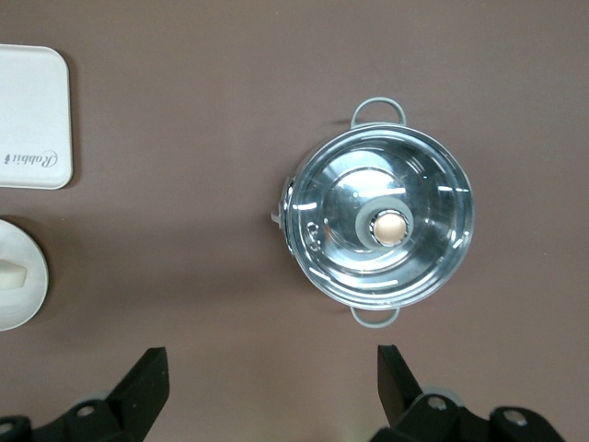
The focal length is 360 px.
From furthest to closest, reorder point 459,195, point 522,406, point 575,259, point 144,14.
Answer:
point 522,406 → point 575,259 → point 144,14 → point 459,195

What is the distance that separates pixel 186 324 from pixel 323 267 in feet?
0.95

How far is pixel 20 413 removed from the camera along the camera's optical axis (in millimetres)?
651

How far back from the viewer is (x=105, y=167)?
582mm

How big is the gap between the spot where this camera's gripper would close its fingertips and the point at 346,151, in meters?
0.37

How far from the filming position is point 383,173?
54.1 centimetres

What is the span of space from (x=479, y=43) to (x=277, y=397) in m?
0.68

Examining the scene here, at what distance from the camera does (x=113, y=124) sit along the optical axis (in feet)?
1.88

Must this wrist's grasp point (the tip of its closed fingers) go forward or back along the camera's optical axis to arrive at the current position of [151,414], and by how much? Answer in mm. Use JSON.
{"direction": "back", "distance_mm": 34}

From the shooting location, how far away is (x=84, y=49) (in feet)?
1.82

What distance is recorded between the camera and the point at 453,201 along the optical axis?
48.4cm

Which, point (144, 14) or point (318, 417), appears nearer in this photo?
point (144, 14)

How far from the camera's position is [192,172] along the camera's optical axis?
583mm

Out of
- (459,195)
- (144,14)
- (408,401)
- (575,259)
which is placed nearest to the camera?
(408,401)

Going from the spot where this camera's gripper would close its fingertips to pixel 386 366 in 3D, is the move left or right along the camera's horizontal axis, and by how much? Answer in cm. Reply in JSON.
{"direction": "right", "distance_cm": 4.5}

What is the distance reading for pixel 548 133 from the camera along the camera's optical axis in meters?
0.57

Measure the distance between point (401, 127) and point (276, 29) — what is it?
0.855 feet

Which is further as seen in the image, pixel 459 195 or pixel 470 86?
pixel 470 86

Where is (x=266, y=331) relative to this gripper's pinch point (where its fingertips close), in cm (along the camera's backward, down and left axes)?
(-46.2, 13.1, 4.2)

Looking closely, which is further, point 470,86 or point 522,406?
point 522,406

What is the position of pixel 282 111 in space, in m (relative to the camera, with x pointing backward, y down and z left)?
(-0.566, -0.176, 0.022)

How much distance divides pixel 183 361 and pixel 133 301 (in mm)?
139

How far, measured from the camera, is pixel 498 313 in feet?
2.02

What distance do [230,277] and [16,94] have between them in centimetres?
45.0

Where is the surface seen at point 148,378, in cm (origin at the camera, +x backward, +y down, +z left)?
(-12.9, 5.7, 5.4)

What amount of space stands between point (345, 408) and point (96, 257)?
0.52 meters

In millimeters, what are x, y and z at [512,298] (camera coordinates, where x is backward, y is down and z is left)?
(-612, 132, -373)
